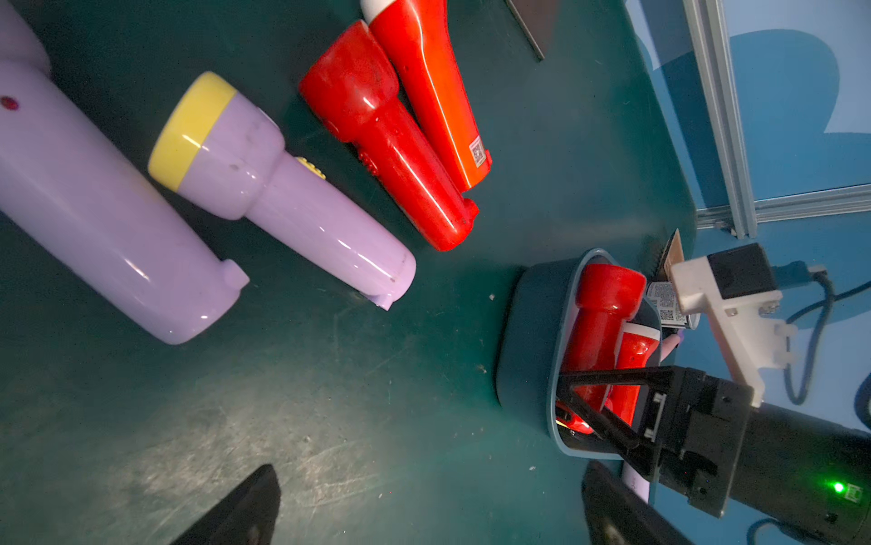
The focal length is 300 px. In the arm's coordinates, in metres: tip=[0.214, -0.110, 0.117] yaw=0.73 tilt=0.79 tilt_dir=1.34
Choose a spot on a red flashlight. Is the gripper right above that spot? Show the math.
Red flashlight: at (349, 87)
Where the gripper would land: (315, 373)
Gap right in the picture ≈ 0.005 m
Gap up in the picture ≈ 0.134 m
Picture right, in the arm's axes = (cos(yaw), sin(yaw)) = (cos(0.73), sin(0.73)) = (0.745, 0.667)
Picture up, in the arm's axes = (-sin(yaw), cos(yaw)) = (-0.667, 0.745)
Move = gap right × picture right + gap up × picture up = 0.005 × (0.745, 0.667) + 0.134 × (-0.667, 0.745) = (-0.086, 0.103) m
Goal = tip + move = (0.214, -0.110) + (-0.086, 0.103) = (0.128, -0.007) m
Distance to move = √((-0.086)² + 0.103²) = 0.134 m
Lined up (within 0.02 m)? 0.134 ≥ 0.02, so no
